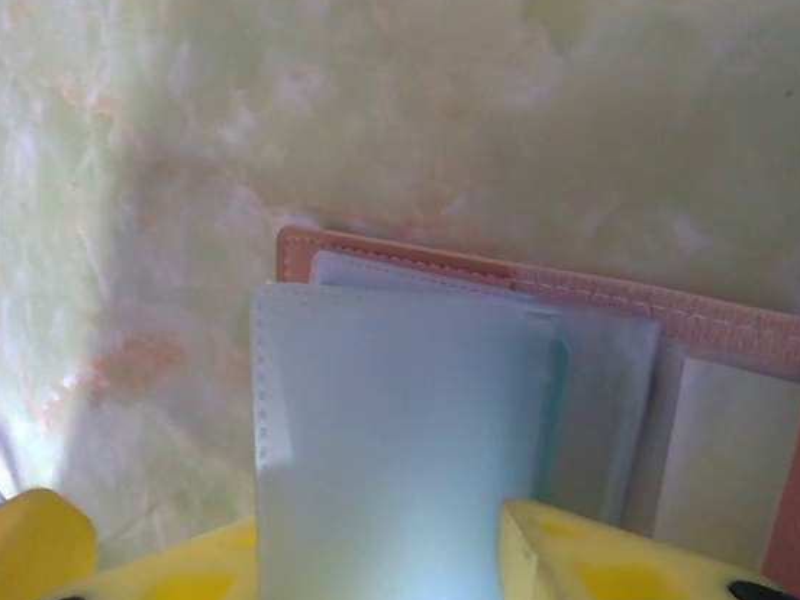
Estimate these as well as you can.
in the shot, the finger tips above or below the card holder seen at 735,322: below
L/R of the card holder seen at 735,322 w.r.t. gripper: right
